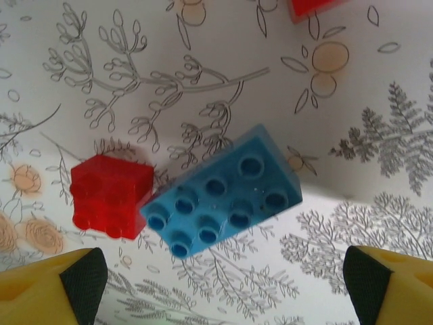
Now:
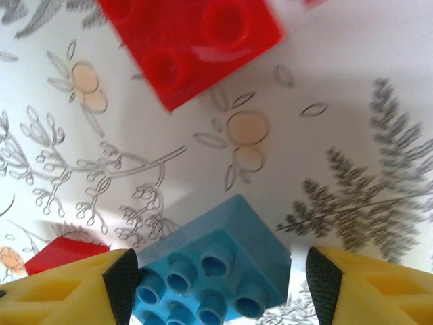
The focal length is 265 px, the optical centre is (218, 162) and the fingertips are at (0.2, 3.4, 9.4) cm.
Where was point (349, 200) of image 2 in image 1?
[396, 128]
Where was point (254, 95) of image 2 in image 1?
[344, 29]
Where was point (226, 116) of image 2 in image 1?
[315, 44]
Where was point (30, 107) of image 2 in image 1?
[117, 11]
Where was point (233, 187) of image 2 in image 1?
[302, 110]
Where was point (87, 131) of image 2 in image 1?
[174, 42]
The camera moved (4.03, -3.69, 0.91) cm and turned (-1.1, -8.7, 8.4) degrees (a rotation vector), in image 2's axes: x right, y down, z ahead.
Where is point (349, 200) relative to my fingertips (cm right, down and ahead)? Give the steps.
In image 1: (396, 128)
Lens distortion: small
With the camera's turn undone = (396, 128) rotated by (1.1, 8.7, -8.4) degrees = (454, 86)
Parallax in y = 86 − 200 = -114 px
Pixels from centre = 86 − 162 = -76 px
Depth = (focal length × move down − pixels from centre × move ahead) / parallax = (265 × (-3.69) − (-76) × 0.91) / (-114) = (-977.85 − (-69.16)) / (-114) = -908.69 / (-114) = 8.0 cm
Right of the camera = (x − centre x) × depth / focal length = (349 − 218) × 8.0 / 265 = 4.0 cm
Down from the camera = (y − centre y) × depth / focal length = (200 − 162) × 8.0 / 265 = 1.1 cm
Offset = (right, down, depth) − fingertips = (4.0, 1.1, 8.0) − (0.2, 3.4, 9.4) = (3.8, -2.3, -1.4) cm
Between the fingers? no
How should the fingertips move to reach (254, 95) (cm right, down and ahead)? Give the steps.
In image 1: (344, 29)
Lens distortion: small
With the camera's turn undone = (344, 29) rotated by (1.1, 8.7, -8.4) degrees = (375, -11)
Parallax in x = 375 − 254 = 121 px
Pixels from centre = 375 − 218 = 157 px
Depth = (focal length × move right − pixels from centre × move ahead) / parallax = (265 × 4.03 − 157 × 0.91) / 121 = (1067.95 − 142.87) / 121 = 925.08 / 121 = 7.6 cm
Right of the camera = (x − centre x) × depth / focal length = (254 − 218) × 7.6 / 265 = 1.0 cm
Down from the camera = (y − centre y) × depth / focal length = (95 − 162) × 7.6 / 265 = -1.9 cm
Offset = (right, down, depth) − fingertips = (1.0, -1.9, 7.6) − (0.2, 3.4, 9.4) = (0.8, -5.3, -1.8) cm
Between the fingers? no
